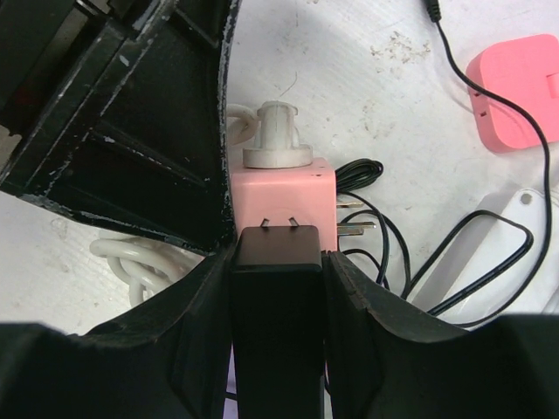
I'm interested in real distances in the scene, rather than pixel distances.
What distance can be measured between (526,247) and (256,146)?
0.154m

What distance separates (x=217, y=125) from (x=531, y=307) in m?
0.195

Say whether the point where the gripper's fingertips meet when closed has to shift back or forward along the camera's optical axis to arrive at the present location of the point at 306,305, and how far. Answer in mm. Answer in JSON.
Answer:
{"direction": "back", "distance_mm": 32}

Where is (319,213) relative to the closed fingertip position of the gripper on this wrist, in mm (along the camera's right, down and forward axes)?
(17, -16, 5)

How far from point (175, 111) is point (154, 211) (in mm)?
34

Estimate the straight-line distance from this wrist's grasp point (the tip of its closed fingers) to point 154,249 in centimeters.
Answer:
8.5

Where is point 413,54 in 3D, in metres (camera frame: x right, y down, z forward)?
(0.084, -0.097, 0.234)

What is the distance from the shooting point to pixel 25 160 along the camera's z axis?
0.089 m

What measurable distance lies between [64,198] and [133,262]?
11.1cm

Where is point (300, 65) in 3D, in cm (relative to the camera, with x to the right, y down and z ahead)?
(1.3, -8.8, 23.1)

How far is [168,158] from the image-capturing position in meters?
0.119

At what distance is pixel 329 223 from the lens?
15.5 centimetres

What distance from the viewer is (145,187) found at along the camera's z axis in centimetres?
11.8

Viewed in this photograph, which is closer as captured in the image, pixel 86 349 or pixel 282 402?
pixel 86 349

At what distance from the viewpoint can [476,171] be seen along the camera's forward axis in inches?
9.24

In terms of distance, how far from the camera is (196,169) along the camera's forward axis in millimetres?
127

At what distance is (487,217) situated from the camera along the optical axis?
0.214 metres

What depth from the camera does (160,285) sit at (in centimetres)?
20.8

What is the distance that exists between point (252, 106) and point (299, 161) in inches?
3.16

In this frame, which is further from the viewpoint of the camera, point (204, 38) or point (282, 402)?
point (282, 402)

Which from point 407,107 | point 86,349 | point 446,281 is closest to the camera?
point 86,349

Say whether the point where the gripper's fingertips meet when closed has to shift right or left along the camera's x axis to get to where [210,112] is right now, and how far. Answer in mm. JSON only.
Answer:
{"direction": "left", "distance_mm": 20}

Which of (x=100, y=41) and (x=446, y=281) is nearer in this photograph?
(x=100, y=41)

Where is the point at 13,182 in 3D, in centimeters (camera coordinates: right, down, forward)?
(-6.3, -0.7, 9.0)

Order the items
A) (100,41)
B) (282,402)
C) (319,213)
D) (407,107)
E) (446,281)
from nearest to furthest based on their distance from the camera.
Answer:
(100,41), (282,402), (319,213), (446,281), (407,107)

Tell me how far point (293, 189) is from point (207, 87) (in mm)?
56

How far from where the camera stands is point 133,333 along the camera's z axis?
69 millimetres
